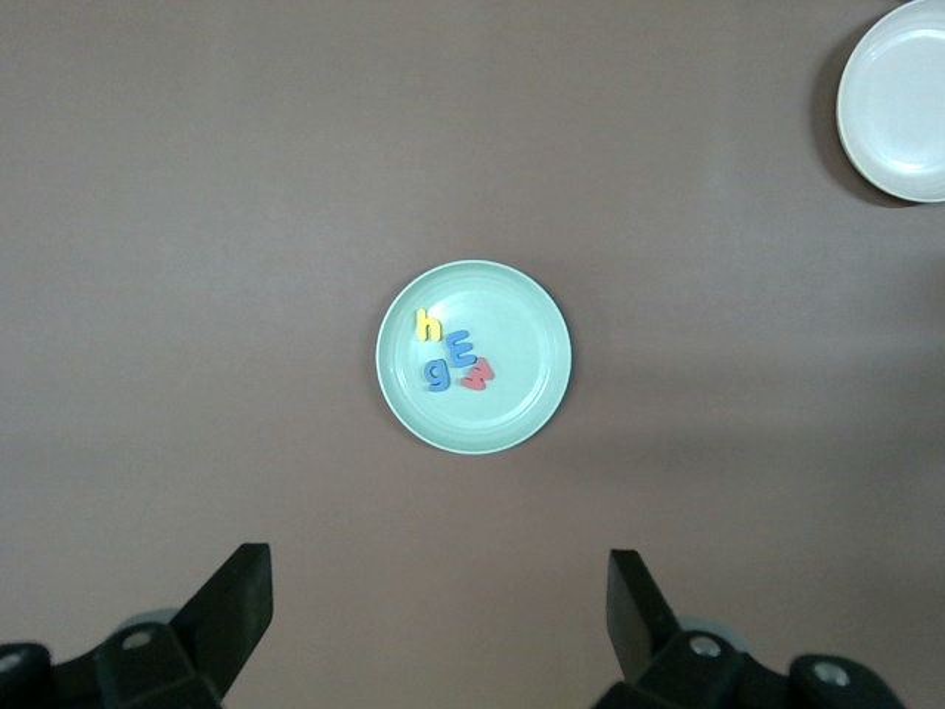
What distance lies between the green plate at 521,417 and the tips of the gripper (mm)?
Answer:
442 mm
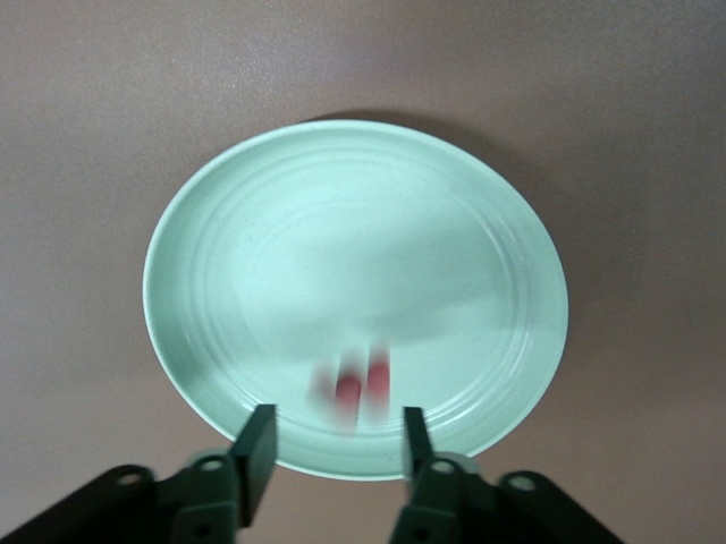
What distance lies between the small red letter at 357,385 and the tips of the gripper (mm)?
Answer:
81 mm
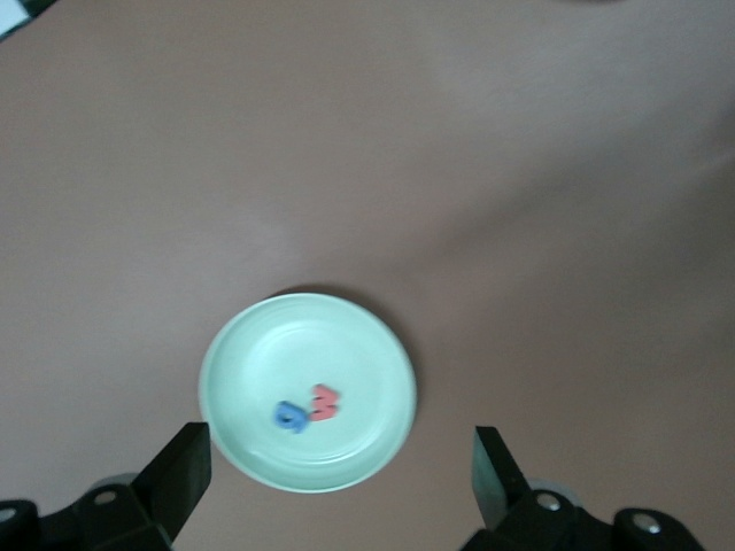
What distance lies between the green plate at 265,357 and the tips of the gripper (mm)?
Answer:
282 mm
